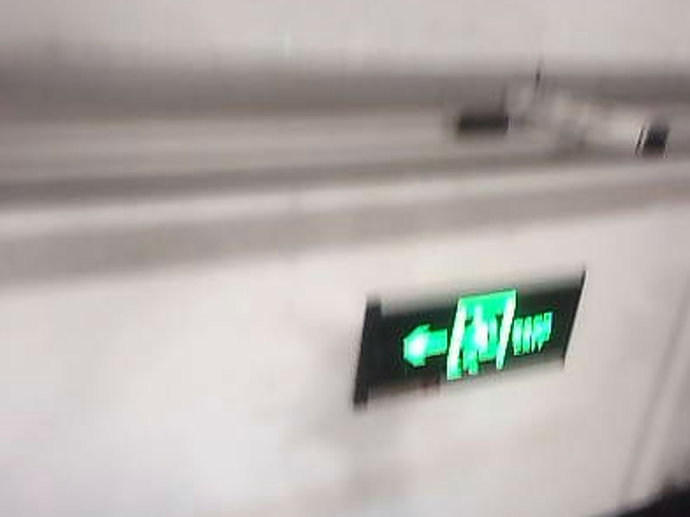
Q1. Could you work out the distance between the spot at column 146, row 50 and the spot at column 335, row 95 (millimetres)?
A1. 114mm.

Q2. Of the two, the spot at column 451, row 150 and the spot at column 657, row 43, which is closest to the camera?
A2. The spot at column 451, row 150.

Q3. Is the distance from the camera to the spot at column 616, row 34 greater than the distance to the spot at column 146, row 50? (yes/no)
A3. Yes.

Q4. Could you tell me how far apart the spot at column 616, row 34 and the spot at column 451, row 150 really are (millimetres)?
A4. 198mm.

